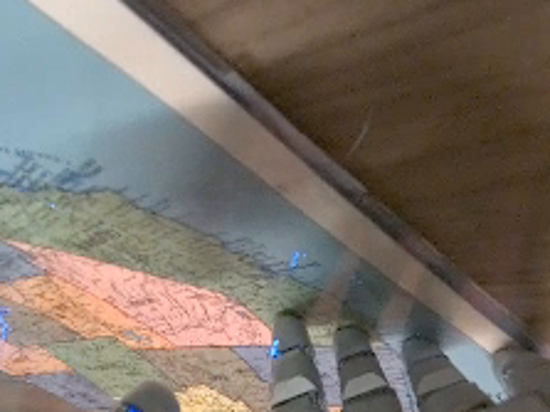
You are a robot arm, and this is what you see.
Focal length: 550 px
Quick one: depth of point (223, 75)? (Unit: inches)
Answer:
4.4 inches
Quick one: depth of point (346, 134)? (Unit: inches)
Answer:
4.9 inches
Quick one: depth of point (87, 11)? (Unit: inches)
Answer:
4.2 inches
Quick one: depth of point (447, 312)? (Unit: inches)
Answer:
6.2 inches
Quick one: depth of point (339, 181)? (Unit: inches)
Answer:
5.1 inches
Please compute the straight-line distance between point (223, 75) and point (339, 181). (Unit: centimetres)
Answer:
3.5 centimetres
